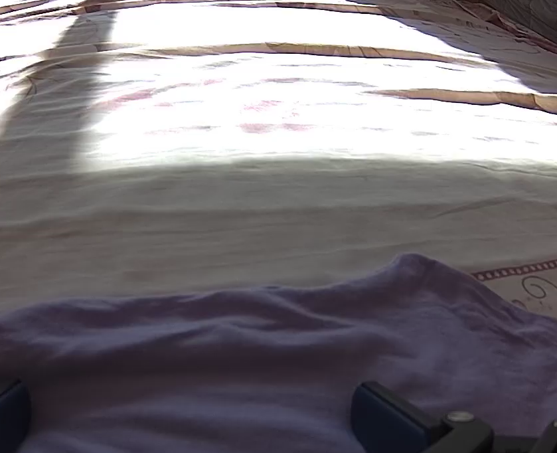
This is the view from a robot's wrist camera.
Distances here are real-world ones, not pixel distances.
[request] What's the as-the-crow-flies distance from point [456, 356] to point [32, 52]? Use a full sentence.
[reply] As the crow flies, point [456, 356] to point [32, 52] is 557 millimeters.
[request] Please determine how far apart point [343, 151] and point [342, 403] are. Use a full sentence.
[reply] The estimated distance from point [342, 403] to point [343, 151] is 219 millimeters.
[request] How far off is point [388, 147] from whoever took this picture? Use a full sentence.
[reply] Point [388, 147] has a depth from the camera of 356 millimeters.
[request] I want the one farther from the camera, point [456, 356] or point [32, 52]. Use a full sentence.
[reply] Seen from the camera, of point [456, 356] and point [32, 52] the further one is point [32, 52].
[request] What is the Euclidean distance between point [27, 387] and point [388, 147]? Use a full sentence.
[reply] Point [388, 147] lies at a distance from point [27, 387] of about 294 millimeters.
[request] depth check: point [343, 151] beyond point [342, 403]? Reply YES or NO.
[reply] YES.
